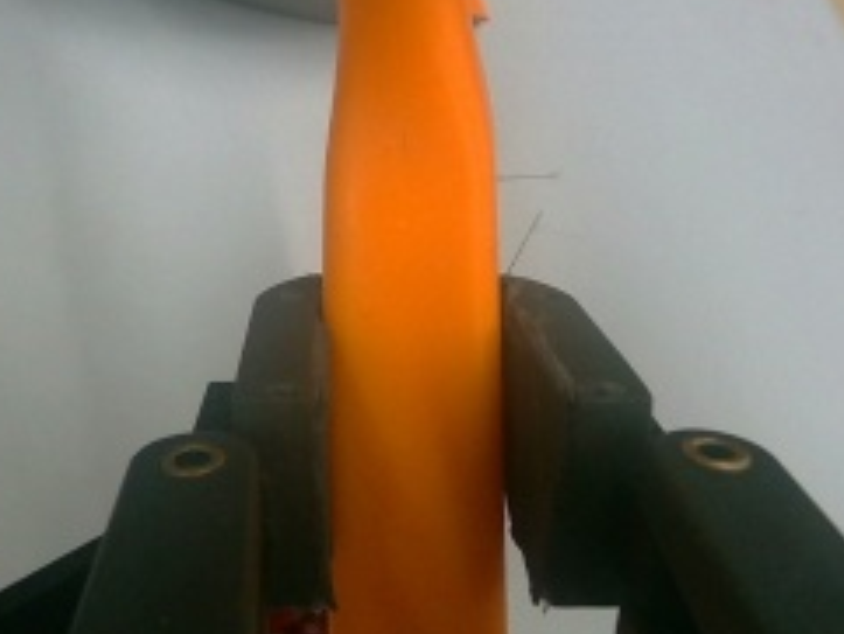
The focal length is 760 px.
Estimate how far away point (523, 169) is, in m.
0.262
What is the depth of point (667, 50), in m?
0.298
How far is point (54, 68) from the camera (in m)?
0.230
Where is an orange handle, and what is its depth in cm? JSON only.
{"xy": [411, 218], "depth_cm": 8.2}
